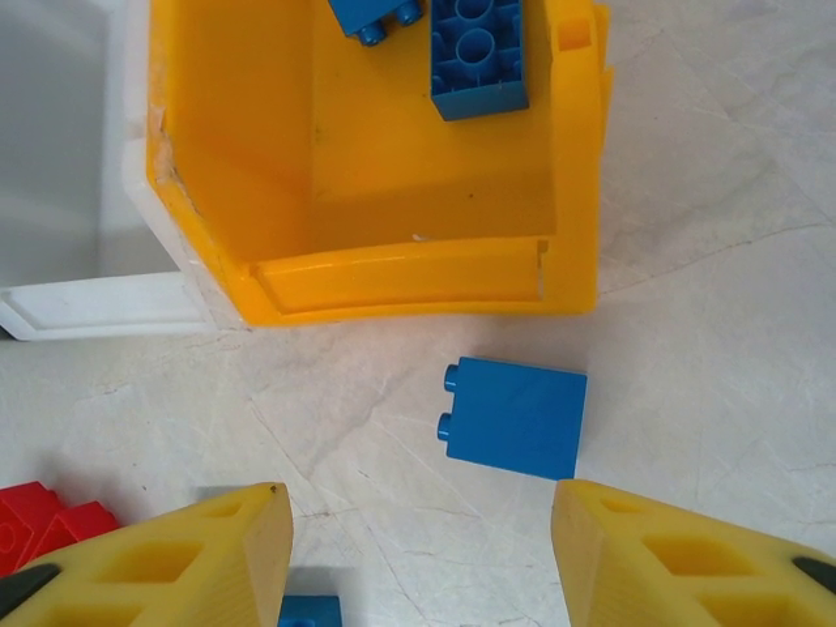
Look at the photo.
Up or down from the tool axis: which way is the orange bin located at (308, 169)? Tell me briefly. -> Go up.
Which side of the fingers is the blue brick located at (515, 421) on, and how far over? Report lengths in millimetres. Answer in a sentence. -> The side offset from the fingertips to the blue brick located at (515, 421) works out to 29 millimetres to the right.
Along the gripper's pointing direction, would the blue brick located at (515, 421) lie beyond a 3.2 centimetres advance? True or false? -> true
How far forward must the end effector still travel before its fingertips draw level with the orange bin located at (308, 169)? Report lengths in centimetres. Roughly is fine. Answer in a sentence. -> For the fingertips to be even with the orange bin located at (308, 169), the arm must advance 14 centimetres.
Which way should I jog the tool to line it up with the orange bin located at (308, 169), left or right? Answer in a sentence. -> Horizontally, the orange bin located at (308, 169) is offset from the gripper to the left.
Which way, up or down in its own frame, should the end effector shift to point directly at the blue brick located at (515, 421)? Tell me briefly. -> You'd move down.
